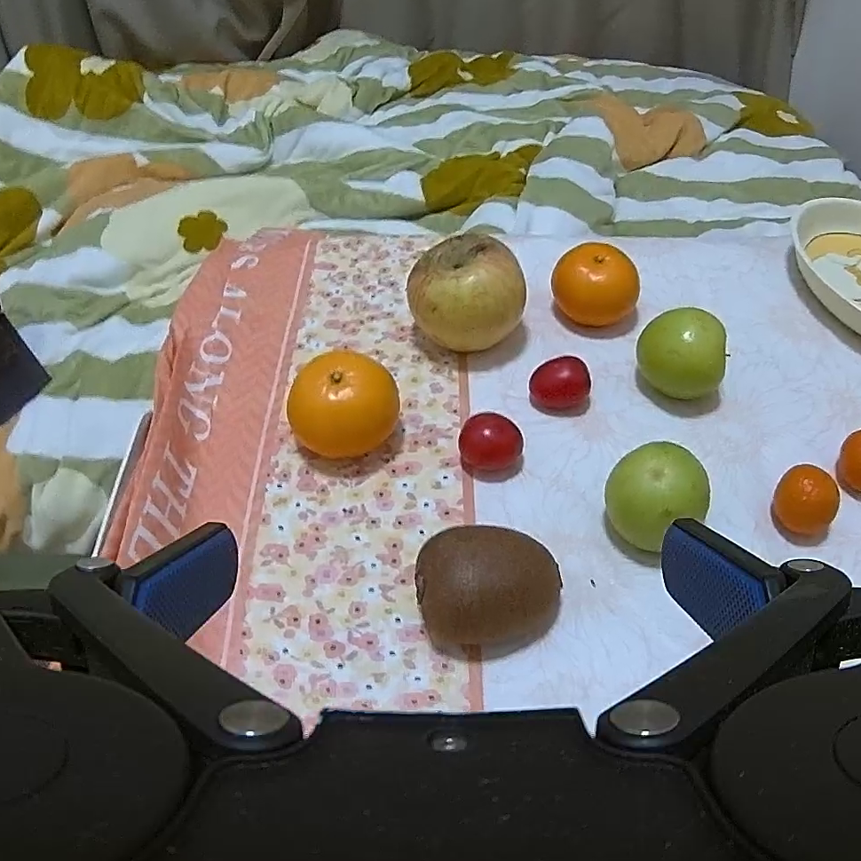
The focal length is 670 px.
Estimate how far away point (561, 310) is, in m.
0.441
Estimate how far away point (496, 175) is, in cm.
88.6
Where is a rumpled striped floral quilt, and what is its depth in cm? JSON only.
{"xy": [291, 150], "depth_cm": 99.0}
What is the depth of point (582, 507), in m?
0.330
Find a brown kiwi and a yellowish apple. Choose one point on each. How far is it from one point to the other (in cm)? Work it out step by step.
Brown kiwi: pixel (488, 587), depth: about 25.9 cm
Yellowish apple: pixel (466, 289), depth: about 36.9 cm
Offset in the image plane: about 13.4 cm
Depth offset = 36.9 - 25.9 = 11.0 cm
Straight-line distance = sqrt(offset in the image plane^2 + depth offset^2) = sqrt(13.4^2 + 11.0^2) = 17.3 cm
